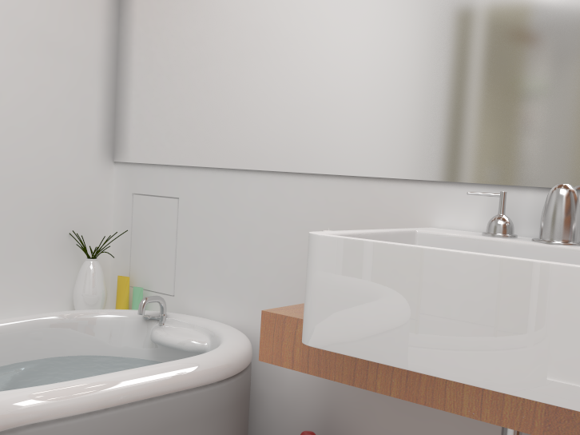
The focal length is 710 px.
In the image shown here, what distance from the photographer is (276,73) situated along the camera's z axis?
211 centimetres

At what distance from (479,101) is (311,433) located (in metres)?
0.96

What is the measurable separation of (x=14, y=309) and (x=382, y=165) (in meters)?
1.30

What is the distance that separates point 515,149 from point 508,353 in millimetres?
682

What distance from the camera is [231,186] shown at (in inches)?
87.8

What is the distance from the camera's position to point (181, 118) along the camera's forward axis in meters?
2.36

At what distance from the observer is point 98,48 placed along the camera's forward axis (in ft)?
8.18

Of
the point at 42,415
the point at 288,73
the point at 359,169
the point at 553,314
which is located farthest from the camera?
the point at 288,73

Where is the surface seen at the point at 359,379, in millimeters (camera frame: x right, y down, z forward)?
(151, 348, 1511)

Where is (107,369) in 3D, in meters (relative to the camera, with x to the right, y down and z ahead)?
(-0.54, 0.45, 2.09)

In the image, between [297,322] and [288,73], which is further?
[288,73]

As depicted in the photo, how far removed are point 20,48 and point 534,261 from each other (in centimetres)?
181

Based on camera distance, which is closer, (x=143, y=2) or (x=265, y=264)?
(x=265, y=264)

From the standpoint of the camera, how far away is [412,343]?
1.22 meters

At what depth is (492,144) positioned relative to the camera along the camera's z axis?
5.54 ft

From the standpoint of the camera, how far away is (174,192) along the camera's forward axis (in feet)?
7.85

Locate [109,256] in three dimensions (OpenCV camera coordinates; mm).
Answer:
(-658, 142, 2598)

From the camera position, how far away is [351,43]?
194 cm

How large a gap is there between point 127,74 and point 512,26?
1.39m

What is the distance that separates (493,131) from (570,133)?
18 centimetres

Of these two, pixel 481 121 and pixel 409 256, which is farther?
pixel 481 121

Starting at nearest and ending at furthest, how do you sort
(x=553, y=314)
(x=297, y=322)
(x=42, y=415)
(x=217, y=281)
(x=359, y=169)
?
(x=553, y=314)
(x=42, y=415)
(x=297, y=322)
(x=359, y=169)
(x=217, y=281)

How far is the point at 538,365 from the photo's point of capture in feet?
3.55
